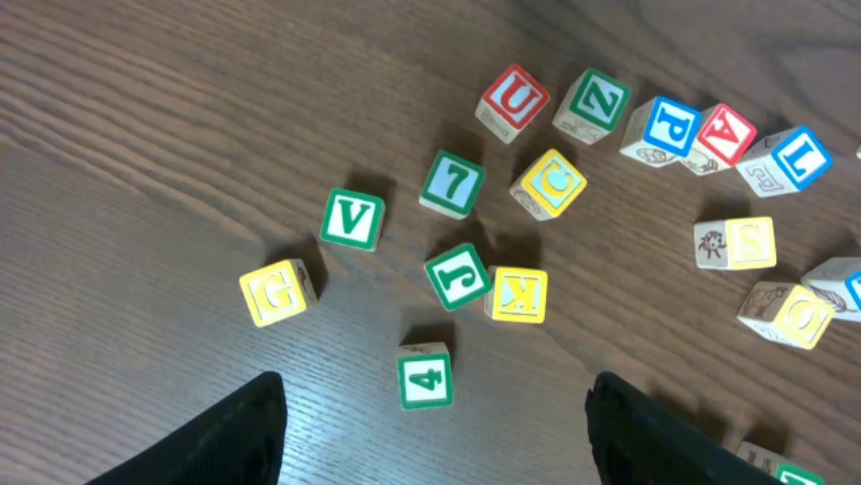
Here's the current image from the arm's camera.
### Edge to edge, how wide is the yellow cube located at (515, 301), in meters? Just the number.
0.032

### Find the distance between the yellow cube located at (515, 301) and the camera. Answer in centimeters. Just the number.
25.0

